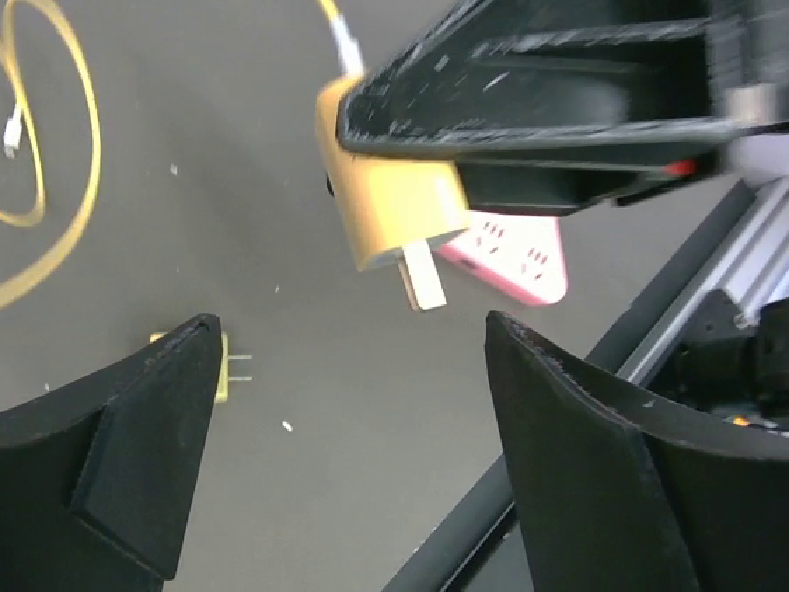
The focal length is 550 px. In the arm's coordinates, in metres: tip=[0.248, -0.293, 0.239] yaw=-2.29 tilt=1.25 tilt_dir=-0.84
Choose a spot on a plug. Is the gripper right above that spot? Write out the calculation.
Plug: pixel (404, 206)
Where the gripper would land: (351, 326)
Offset right in the image ~ -0.002 m
Offset up in the image ~ 0.019 m
Image right, in the arm's axes = (cos(yaw), sin(yaw)) = (cos(-2.29), sin(-2.29)) = (-0.659, -0.752)
Image up, in the arm's axes = (-sin(yaw), cos(yaw)) = (0.752, -0.659)
Move = offset right * image right + offset up * image up = -0.002 * (-0.659, -0.752) + 0.019 * (0.752, -0.659) = (0.016, -0.011) m
New position = tip + move = (0.248, -0.293) + (0.016, -0.011) = (0.264, -0.304) m
Length of the move = sqrt(0.016**2 + (-0.011)**2) = 0.019 m
Lined up (within 0.02 m)? 0.019 < 0.02, so yes
